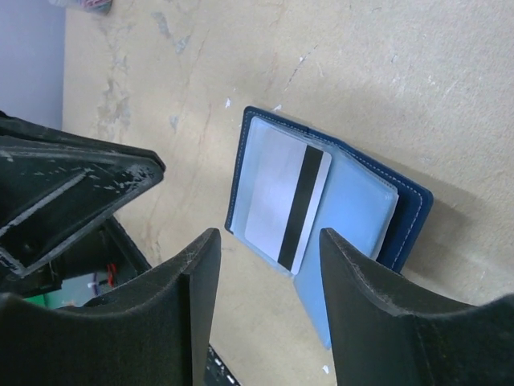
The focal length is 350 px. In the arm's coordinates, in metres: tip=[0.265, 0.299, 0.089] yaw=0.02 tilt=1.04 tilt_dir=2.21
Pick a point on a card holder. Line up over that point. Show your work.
Card holder: pixel (373, 205)
Going straight down, the gripper lands at: (349, 216)
Error right in the picture ≈ 0.017 m
Error up in the picture ≈ 0.009 m
Picture right, in the arm's axes = (cos(yaw), sin(yaw)) = (cos(0.02), sin(0.02)) = (1.000, 0.020)
Picture up, in the arm's axes = (-sin(yaw), cos(yaw)) = (-0.020, 1.000)
Move = error right * picture right + error up * picture up = 0.017 * (1.000, 0.020) + 0.009 * (-0.020, 1.000) = (0.017, 0.009) m
Goal = tip + move = (0.265, 0.299) + (0.017, 0.009) = (0.282, 0.308) m
Length of the move = sqrt(0.017^2 + 0.009^2) = 0.019 m
Already lined up (within 0.02 m)? 0.019 < 0.02, so yes
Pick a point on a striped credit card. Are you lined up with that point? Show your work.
Striped credit card: pixel (293, 166)
Going straight down, the gripper lands at: (349, 216)
Error right in the picture ≈ -0.046 m
Error up in the picture ≈ 0.027 m
Picture right, in the arm's axes = (cos(yaw), sin(yaw)) = (cos(0.02), sin(0.02)) = (1.000, 0.020)
Picture up, in the arm's axes = (-sin(yaw), cos(yaw)) = (-0.020, 1.000)
Move = error right * picture right + error up * picture up = -0.046 * (1.000, 0.020) + 0.027 * (-0.020, 1.000) = (-0.047, 0.026) m
Goal = tip + move = (0.265, 0.299) + (-0.047, 0.026) = (0.218, 0.325) m
Length of the move = sqrt((-0.047)^2 + 0.026^2) = 0.054 m
Lined up (within 0.02 m)? 0.054 >= 0.02, so no
